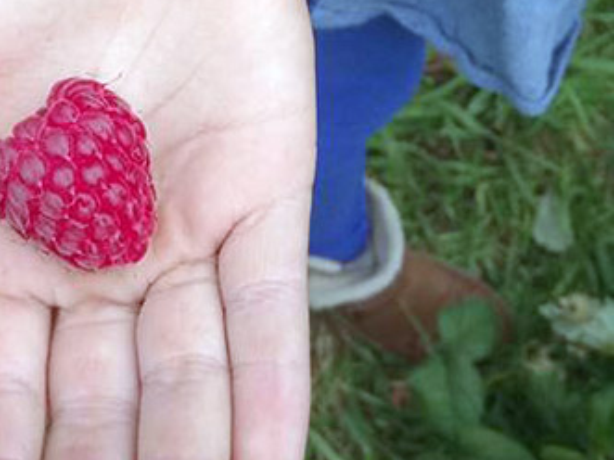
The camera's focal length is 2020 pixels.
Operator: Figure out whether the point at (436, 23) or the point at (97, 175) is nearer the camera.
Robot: point at (97, 175)
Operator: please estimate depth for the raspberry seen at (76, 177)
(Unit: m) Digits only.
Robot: 0.336
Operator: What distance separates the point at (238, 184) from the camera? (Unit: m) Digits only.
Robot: 0.332
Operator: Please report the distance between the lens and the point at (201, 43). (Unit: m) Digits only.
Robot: 0.342
